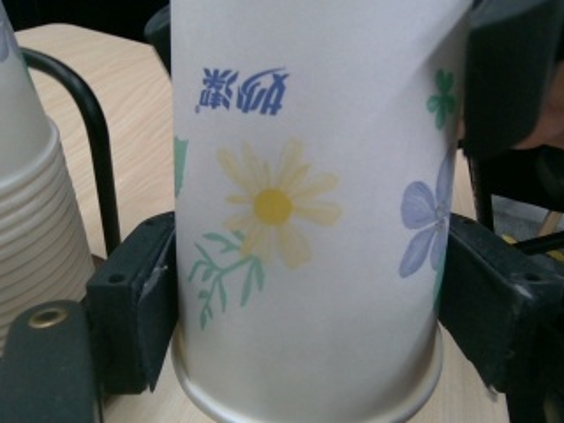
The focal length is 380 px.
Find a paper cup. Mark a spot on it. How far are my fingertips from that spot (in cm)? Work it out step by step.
Where the fingertips would meet: at (300, 237), depth ≈ 11.4 cm
Paper cup: at (318, 83), depth ≈ 5.0 cm
Forward = object depth - fingertip depth = 5.0 - 11.4 = -6.4 cm
Right of the fingertips ≈ -0.3 cm
Down from the fingertips ≈ -2.4 cm
Straight-line distance = √(forward² + right² + down²) = √((-6.4)² + (-0.3)² + (-2.4)²) = 6.8 cm
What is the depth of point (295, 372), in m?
0.061
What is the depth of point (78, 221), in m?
0.148
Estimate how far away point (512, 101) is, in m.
0.060
